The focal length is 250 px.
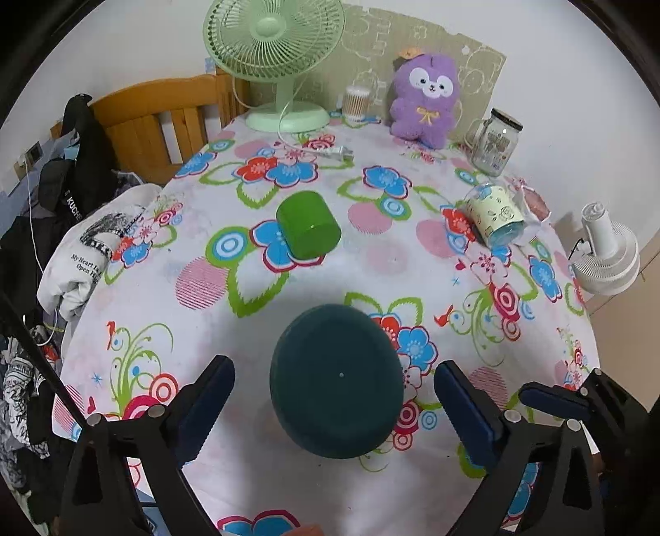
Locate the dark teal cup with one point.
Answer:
[336, 382]

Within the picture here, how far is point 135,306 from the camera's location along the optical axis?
0.646 ft

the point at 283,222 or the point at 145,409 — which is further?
the point at 283,222

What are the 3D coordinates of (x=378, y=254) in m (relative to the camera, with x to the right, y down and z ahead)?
(0.048, -0.035, 0.261)

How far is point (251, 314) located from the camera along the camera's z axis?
0.21 meters

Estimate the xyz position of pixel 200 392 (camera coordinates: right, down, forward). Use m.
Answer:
(-0.049, 0.039, 0.079)

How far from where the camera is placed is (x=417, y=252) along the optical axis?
0.27 meters

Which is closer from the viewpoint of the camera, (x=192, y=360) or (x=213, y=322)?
(x=192, y=360)

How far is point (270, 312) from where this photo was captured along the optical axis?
0.21 m

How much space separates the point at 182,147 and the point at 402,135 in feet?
1.97

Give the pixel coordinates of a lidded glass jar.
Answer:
(495,142)

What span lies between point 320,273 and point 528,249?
0.33 m

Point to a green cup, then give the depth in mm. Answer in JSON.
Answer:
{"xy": [308, 229], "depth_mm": 211}

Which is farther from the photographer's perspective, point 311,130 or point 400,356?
point 311,130

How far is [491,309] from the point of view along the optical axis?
0.24 metres

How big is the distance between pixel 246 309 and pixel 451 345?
0.19 m

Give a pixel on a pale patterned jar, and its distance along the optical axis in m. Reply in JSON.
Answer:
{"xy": [495, 217], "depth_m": 0.257}

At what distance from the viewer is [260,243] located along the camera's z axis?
0.25 meters

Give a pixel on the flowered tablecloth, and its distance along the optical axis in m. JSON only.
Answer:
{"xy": [264, 330], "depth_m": 0.205}

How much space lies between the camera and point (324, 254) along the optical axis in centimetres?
25.3

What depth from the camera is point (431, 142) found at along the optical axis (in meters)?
0.43

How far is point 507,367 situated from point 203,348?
0.29 meters
